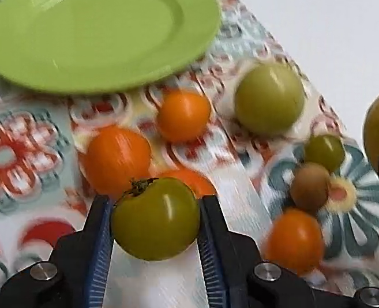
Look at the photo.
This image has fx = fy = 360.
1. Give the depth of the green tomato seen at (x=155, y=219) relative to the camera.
approximately 106 mm
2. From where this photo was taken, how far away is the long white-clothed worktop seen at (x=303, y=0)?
approximately 364 mm
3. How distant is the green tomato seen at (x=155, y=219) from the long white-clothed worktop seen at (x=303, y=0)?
approximately 352 mm
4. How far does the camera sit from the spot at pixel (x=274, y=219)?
approximately 201 mm
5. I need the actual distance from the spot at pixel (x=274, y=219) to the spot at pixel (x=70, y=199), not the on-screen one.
approximately 119 mm
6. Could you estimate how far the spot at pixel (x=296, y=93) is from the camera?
approximately 218 mm
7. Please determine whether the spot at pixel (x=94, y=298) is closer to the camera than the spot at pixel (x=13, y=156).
yes
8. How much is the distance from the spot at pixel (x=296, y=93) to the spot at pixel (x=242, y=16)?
approximately 147 mm
